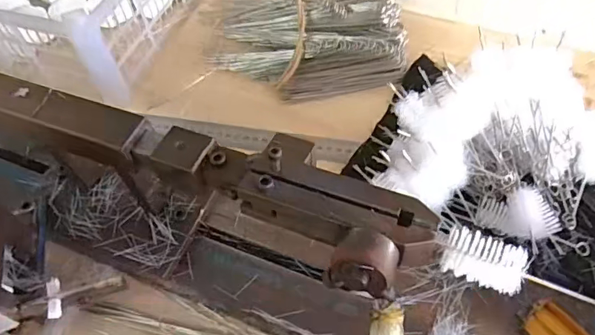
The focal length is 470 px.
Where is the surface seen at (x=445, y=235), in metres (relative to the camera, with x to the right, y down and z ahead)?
(0.125, 0.058, 0.393)

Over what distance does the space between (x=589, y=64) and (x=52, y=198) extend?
57.2 centimetres

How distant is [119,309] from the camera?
15.70 inches

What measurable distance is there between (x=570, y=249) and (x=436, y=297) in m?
0.143

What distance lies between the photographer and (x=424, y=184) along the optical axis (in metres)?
0.377

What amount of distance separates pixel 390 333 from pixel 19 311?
0.252 metres

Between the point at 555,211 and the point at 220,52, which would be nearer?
the point at 555,211

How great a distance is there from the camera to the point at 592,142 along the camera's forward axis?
1.438 ft

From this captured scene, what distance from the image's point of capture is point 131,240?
38.2 centimetres

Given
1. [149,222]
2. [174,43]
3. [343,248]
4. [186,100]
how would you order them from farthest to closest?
[174,43], [186,100], [149,222], [343,248]

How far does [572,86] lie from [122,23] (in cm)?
45.6

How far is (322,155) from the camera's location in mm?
480

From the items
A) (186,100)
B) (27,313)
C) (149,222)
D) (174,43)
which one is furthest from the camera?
(174,43)

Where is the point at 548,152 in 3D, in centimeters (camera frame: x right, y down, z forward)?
(22.4, -1.3, 41.0)

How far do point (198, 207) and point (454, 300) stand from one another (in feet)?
0.701

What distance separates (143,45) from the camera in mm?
562

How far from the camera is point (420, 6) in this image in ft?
1.872

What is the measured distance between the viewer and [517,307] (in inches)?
13.45

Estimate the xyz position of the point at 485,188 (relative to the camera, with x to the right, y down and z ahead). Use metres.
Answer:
(0.169, 0.018, 0.417)

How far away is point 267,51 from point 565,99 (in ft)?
1.045

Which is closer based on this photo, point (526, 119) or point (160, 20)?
point (526, 119)

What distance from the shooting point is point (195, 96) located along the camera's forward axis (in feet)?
1.740

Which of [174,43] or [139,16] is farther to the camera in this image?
[174,43]
